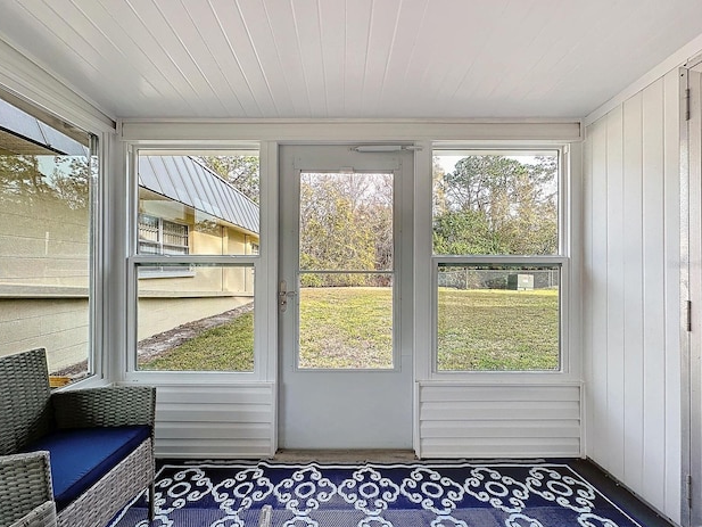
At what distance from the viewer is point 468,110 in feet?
7.91

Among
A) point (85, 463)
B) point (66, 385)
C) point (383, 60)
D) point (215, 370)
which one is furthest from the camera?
point (215, 370)

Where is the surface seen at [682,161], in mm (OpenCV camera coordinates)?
(1607, -498, 1796)

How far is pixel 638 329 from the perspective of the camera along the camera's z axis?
6.75ft

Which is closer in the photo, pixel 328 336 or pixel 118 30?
pixel 118 30

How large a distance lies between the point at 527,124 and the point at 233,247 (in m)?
2.23

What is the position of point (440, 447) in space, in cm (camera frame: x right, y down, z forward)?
(61, 125, 248)

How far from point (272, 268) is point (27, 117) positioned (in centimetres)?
153

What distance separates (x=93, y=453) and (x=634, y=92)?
3271 millimetres

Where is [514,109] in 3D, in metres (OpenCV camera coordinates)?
(1.07, -1.00, 2.39)

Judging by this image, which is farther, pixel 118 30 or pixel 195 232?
pixel 195 232

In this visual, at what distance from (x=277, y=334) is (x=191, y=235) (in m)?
0.94

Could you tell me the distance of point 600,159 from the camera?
2.37 metres

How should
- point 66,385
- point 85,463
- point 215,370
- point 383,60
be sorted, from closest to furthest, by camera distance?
point 85,463
point 383,60
point 66,385
point 215,370

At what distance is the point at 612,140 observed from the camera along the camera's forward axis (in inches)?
88.6

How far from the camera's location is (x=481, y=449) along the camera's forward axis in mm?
2487

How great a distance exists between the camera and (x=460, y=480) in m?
2.22

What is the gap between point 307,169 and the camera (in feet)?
8.69

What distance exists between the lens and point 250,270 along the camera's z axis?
2.62 m

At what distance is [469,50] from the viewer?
1.73 meters

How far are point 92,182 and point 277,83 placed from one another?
1.38 metres

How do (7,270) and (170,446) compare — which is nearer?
(7,270)

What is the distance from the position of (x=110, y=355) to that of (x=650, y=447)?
3.30 metres
